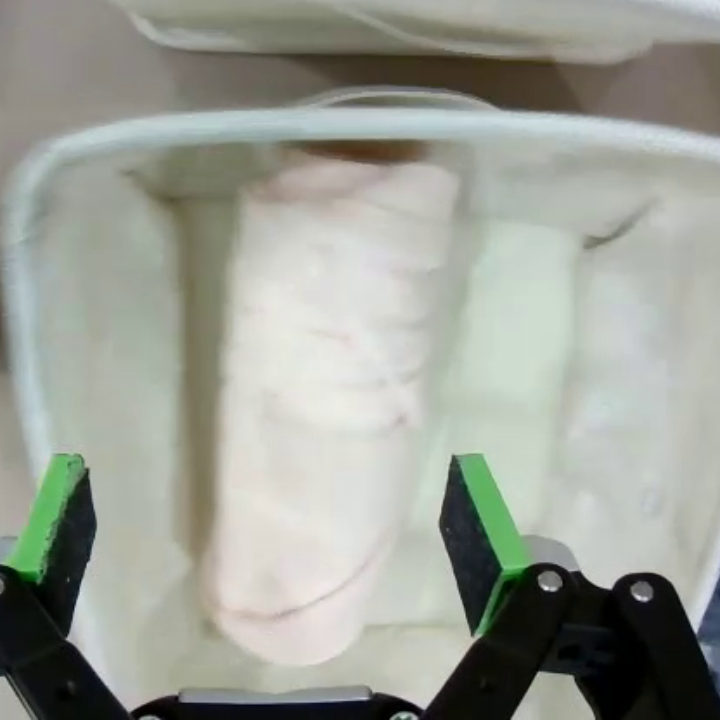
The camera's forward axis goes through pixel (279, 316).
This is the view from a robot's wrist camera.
[request] Camera-frame coordinates of the roll (x right, y up, z backward), in cm?
[reply] (-0.5, -7.5, -22.3)
